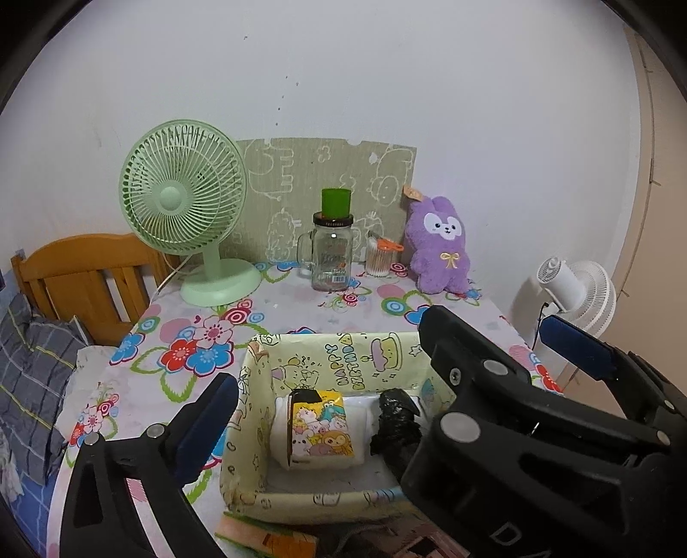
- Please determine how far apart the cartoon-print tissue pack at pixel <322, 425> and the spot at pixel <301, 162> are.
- 19.6 inches.
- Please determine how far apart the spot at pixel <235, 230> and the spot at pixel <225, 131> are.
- 9.1 inches.
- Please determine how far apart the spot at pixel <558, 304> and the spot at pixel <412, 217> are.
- 20.0 inches.
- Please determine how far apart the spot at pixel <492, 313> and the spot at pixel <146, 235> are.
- 25.1 inches.
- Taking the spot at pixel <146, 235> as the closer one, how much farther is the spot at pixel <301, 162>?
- 6.8 inches.
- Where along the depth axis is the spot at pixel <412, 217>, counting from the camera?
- 20.9 inches.
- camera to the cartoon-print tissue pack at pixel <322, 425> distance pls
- 7.8 inches.
